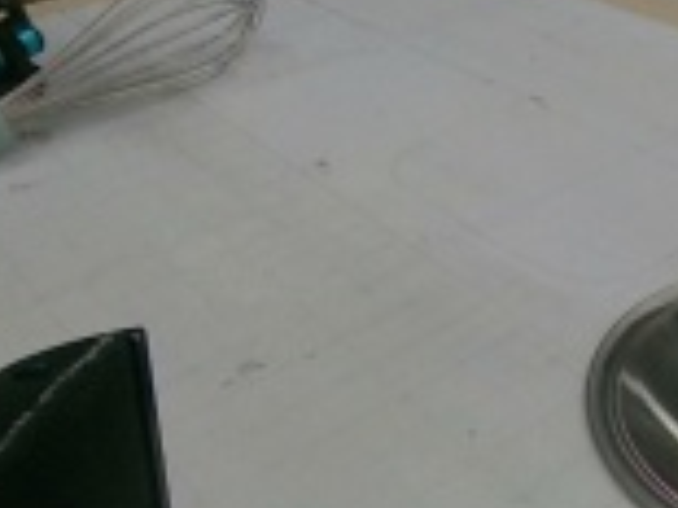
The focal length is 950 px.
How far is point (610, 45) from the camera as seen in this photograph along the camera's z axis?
21.19 inches

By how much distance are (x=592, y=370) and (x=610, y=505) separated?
56mm

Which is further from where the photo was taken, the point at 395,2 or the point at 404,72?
the point at 395,2

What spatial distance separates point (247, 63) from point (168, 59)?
50 millimetres

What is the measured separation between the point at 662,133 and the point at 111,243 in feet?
0.82

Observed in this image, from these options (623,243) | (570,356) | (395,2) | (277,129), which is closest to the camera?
(570,356)

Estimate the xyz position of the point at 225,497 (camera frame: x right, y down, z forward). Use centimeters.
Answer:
(-3.2, 7.1, 28.2)

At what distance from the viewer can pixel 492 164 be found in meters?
0.43

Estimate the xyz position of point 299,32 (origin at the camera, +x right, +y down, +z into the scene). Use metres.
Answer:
(-0.021, -0.135, 0.608)

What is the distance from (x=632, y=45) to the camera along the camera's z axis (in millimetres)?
535

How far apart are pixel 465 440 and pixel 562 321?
0.07 meters

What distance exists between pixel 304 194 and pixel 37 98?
196 mm

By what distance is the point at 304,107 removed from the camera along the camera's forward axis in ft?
1.68

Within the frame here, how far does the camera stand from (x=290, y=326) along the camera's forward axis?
34.8 centimetres

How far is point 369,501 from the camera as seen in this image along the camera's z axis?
10.68 inches

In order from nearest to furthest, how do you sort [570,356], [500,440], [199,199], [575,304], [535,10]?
[500,440], [570,356], [575,304], [199,199], [535,10]

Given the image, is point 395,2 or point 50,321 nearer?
point 50,321

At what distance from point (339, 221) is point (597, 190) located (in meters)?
0.11

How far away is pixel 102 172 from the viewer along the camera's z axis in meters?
0.47

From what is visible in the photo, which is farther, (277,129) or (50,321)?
(277,129)

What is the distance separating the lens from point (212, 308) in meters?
0.37

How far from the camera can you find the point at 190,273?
0.39 metres

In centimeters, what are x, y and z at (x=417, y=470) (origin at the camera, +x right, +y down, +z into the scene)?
(2.4, 6.4, 27.8)
